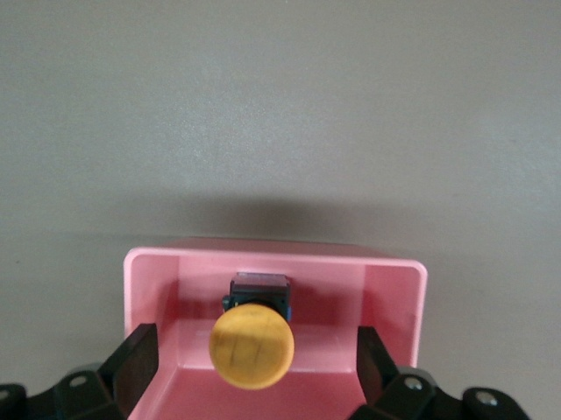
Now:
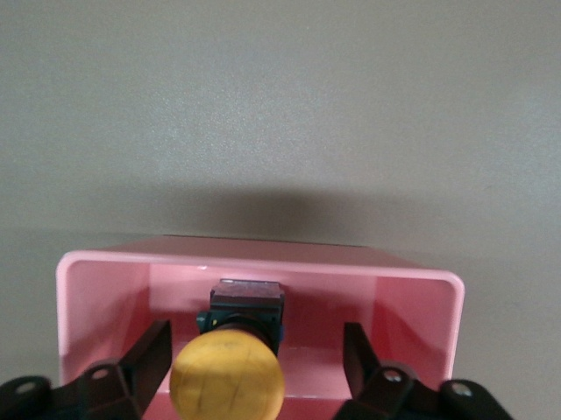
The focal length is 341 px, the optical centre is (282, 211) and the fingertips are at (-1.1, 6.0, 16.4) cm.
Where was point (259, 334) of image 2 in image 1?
[274, 309]
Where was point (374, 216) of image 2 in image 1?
[362, 220]
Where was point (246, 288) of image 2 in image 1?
[259, 279]
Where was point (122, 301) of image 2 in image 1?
[161, 289]
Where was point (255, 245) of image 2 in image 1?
[266, 244]
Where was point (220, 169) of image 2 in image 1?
[236, 182]
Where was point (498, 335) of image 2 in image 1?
[465, 317]
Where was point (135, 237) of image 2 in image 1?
[166, 239]
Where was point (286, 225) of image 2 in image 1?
[290, 228]
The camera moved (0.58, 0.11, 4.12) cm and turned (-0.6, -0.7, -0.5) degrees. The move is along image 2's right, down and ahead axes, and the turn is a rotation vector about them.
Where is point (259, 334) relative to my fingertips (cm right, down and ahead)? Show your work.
Match in image 1: (274, 309)
Lens distortion: small
With the camera's turn undone = (274, 309) rotated by (0.6, 0.7, 0.5) degrees = (277, 305)
Disparity in y = 305 - 334 = -29 px
Pixels from centre = 305 - 211 = 94 px
Depth = (focal length × move down - pixels from centre × move ahead) / disparity = (341 × 0.11 - 94 × 4.12) / (-29) = (37.51 - 387.28) / (-29) = -349.77 / (-29) = 12.1 cm
Right of the camera = (x - centre x) × depth / focal length = (259 - 282) × 12.1 / 341 = -0.8 cm
Down from the camera = (y - centre y) × depth / focal length = (334 - 211) × 12.1 / 341 = 4.4 cm
From the fingertips = (right, down, depth) - fingertips = (-0.8, 4.4, 12.1) - (-1.1, 6.0, 16.4) = (0.3, -1.6, -4.3) cm
Would the fingertips close on that exact spot? no
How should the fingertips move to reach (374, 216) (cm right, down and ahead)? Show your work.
Match in image 1: (362, 220)
Lens distortion: small
With the camera's turn undone = (362, 220) rotated by (0.6, 0.7, 0.5) degrees = (366, 217)
Disparity in x = 366 - 374 = -8 px, too small to triangulate
Depth ≈ 19.0 cm
Right of the camera = (x - centre x) × depth / focal length = (374 - 282) × 19.0 / 341 = 5.1 cm
Down from the camera = (y - centre y) × depth / focal length = (216 - 211) × 19.0 / 341 = 0.3 cm
From the fingertips = (right, down, depth) - fingertips = (5.1, 0.3, 19.0) - (-1.1, 6.0, 16.4) = (6.2, -5.7, 2.6) cm
Would the fingertips close on that exact spot? no
